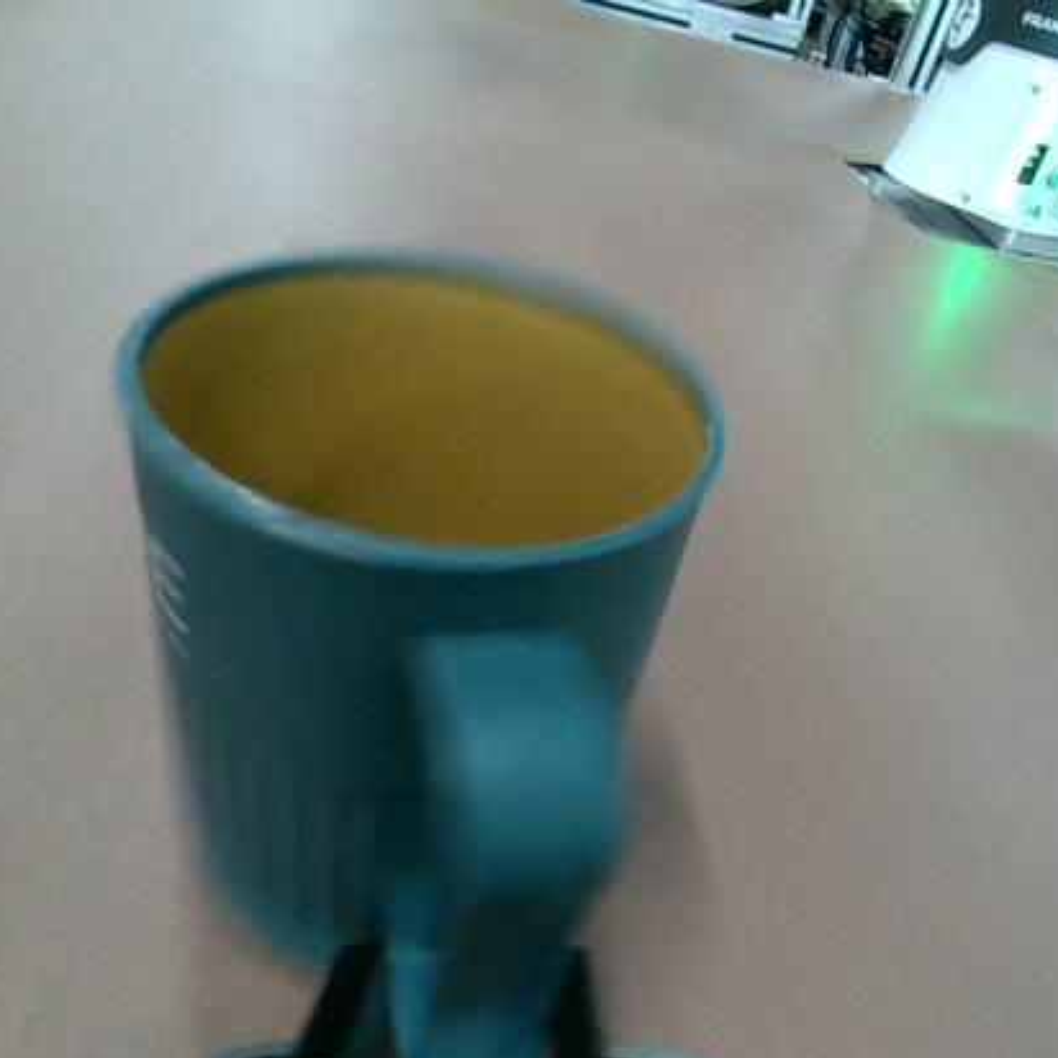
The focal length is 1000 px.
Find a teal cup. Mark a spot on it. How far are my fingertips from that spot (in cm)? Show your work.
Where the fingertips would meet: at (464, 1003), depth ≈ 16.4 cm
Teal cup: at (424, 473), depth ≈ 17.7 cm
Ahead = object depth − fingertip depth = 17.7 − 16.4 = 1.3 cm
Right of the fingertips ≈ -0.8 cm
Down from the fingertips ≈ -9.0 cm
Distance = √(ahead² + right² + down²) = √(1.3² + (-0.8)² + (-9.0)²) = 9.1 cm
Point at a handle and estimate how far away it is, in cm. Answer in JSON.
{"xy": [509, 858], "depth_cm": 10.3}
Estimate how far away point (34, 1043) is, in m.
0.148
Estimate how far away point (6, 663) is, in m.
0.207
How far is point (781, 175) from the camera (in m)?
0.749
